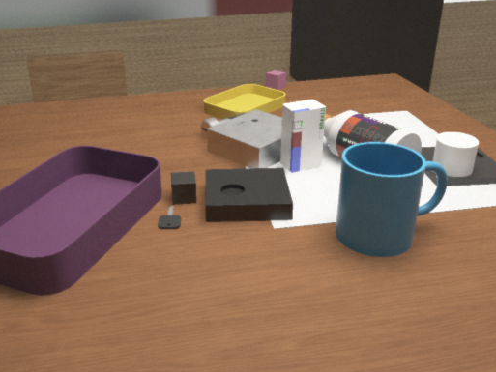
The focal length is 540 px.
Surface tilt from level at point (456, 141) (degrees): 1
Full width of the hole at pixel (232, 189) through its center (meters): 0.028
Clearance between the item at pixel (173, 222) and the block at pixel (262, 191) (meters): 0.028
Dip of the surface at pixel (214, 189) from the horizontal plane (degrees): 0
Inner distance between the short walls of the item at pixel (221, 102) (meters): 0.124
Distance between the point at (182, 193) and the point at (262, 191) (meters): 0.094
